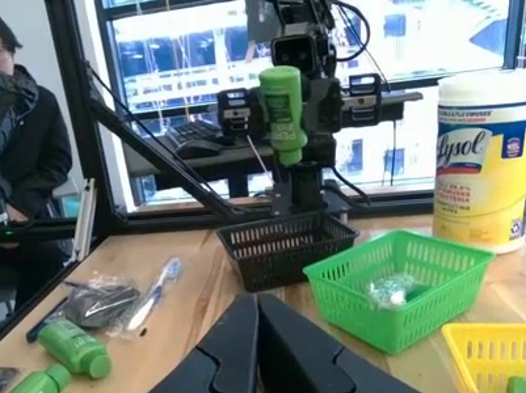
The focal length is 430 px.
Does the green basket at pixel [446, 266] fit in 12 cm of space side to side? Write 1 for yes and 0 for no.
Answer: 0
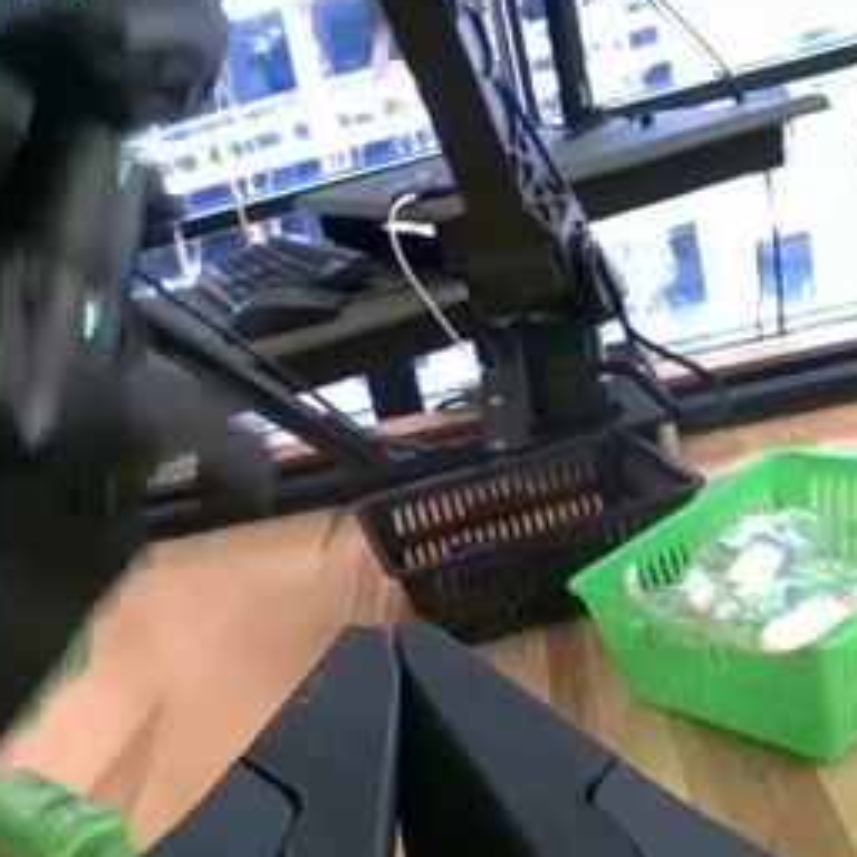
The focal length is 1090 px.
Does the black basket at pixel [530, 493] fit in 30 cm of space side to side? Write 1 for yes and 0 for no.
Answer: 1
